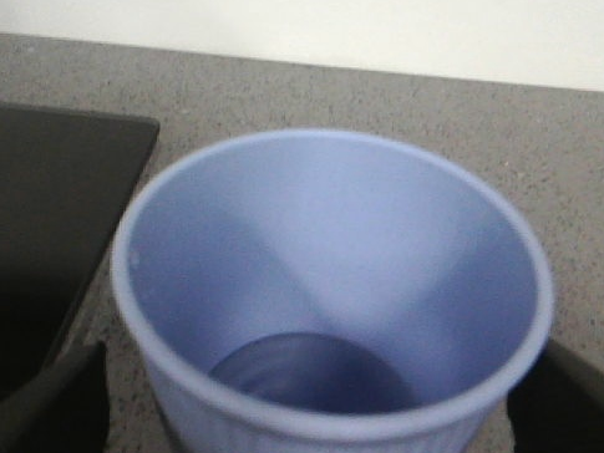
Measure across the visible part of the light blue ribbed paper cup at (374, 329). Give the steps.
Physical size ≈ 7.2 cm
Edge pixels: (130, 329), (548, 329)
Size in pixels = 548 - 130 = 418 px
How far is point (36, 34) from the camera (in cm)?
43.3
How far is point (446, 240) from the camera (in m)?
0.147
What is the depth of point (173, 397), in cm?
9.9
